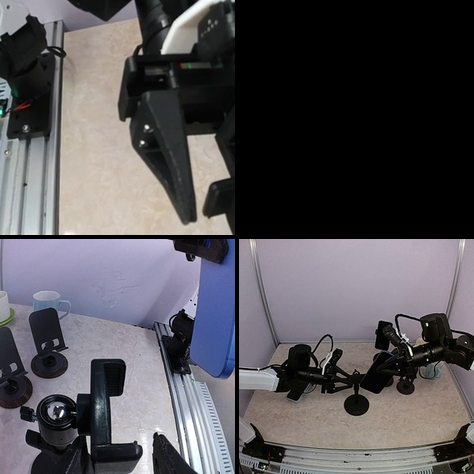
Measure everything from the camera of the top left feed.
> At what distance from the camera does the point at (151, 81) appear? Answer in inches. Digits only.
9.2
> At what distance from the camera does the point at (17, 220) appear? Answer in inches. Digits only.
18.8
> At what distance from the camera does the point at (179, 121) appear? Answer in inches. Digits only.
8.5
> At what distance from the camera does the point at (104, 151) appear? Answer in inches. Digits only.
20.9
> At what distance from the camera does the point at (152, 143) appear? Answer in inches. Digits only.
9.9
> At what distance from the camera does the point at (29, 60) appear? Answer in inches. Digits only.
21.2
